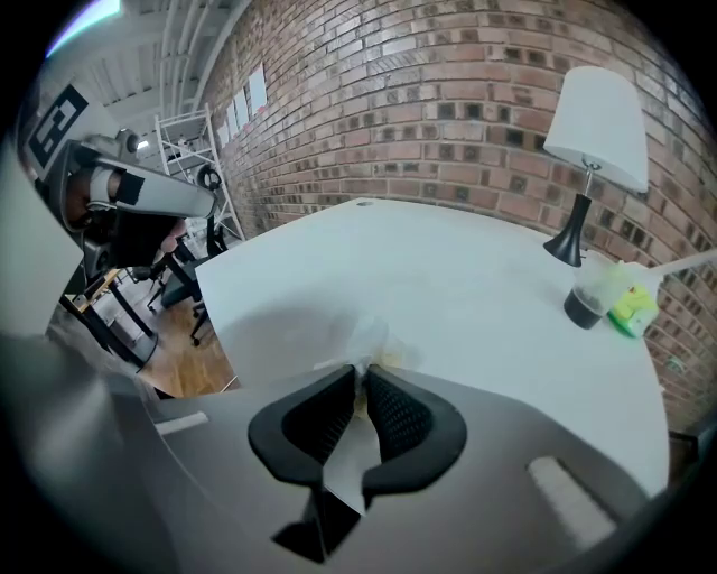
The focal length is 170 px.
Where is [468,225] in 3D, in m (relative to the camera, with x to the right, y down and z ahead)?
(0.250, -0.131, 0.343)

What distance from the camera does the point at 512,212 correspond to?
355 millimetres

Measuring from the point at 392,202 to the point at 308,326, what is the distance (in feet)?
1.689

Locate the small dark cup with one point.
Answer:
[582, 306]

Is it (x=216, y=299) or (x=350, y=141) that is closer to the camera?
(x=216, y=299)

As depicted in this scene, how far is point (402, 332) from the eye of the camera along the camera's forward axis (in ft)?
0.485

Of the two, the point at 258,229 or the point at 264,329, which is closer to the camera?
the point at 264,329

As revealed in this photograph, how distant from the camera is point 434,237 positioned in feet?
0.984

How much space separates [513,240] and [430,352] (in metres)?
0.338

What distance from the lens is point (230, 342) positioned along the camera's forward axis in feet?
0.483

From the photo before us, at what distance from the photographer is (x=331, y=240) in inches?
12.61

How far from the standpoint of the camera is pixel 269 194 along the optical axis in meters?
1.049

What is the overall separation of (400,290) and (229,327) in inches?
8.07

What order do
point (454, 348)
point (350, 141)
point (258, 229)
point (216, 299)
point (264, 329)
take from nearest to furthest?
point (454, 348), point (264, 329), point (216, 299), point (350, 141), point (258, 229)

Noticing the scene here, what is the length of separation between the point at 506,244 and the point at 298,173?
944 mm

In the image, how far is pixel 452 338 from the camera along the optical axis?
5.39 inches

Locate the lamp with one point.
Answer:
(596, 122)

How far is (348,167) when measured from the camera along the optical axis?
59.5 cm

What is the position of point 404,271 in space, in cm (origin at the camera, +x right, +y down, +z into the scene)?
(5.9, -1.4, 22.1)
